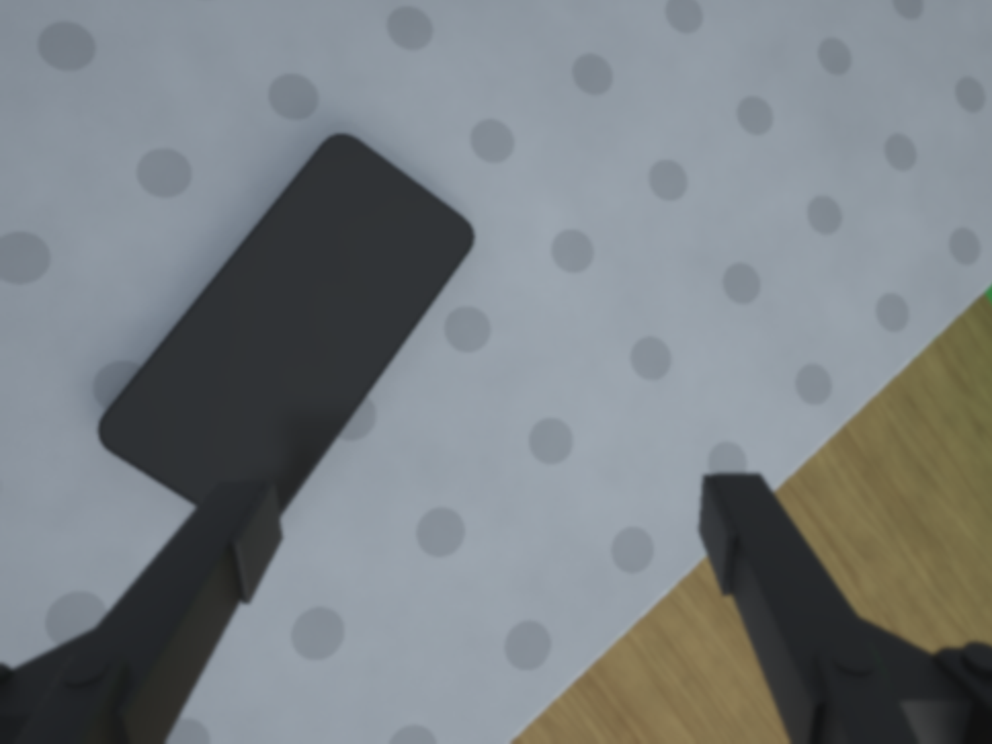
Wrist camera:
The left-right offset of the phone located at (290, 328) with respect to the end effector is 3.3 inches left.
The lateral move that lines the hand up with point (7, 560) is 6.9 inches left.
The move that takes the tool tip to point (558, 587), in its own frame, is 0.8 inches right, 5.1 inches down and 5.5 inches forward.
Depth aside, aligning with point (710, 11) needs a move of 3.8 inches right and 3.9 inches up.
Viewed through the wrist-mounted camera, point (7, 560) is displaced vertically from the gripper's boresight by 3.5 inches down.
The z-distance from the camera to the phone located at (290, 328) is 11.1 inches.
